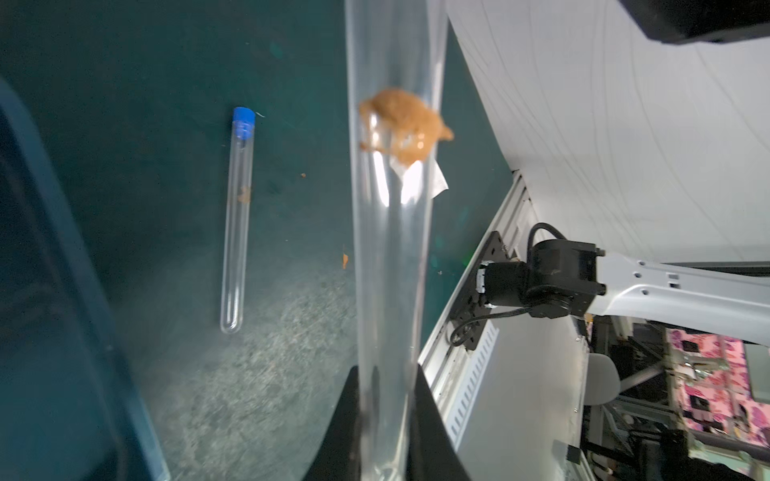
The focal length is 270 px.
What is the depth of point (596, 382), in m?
0.94
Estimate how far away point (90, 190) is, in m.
0.16
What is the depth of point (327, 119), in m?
0.28
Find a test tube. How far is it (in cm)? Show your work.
Position in the image: (242, 139)
Endpoints: (230, 332), (244, 107)
Size in pixels = √((244 − 230)² + (332 − 107)²) = 225 px
True size ≈ 16.0 cm
Distance = focal length × true size / size in pixels = 270 × 16.0 / 225 = 19.2 cm
